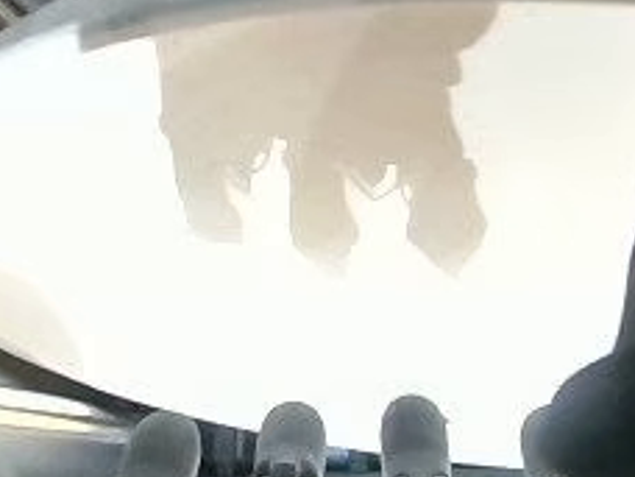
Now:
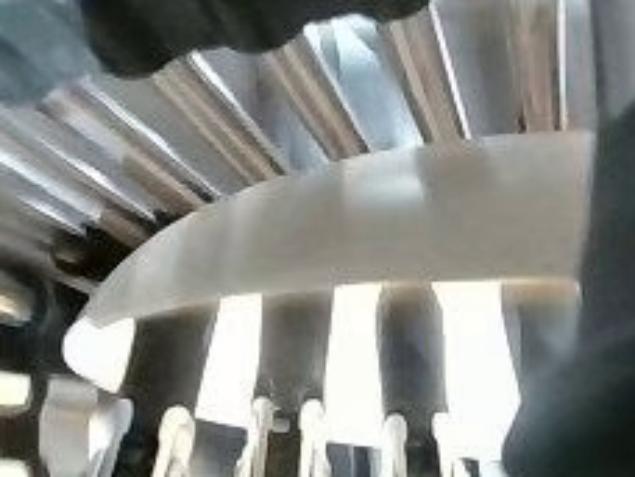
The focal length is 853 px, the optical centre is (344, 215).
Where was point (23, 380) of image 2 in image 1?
out of view
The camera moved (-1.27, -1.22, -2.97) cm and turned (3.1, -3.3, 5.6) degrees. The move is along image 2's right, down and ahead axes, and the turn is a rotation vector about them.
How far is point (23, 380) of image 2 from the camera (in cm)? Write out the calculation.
Match in image 1: out of view, so can't triangulate
Estimated depth ~ 14.2 cm
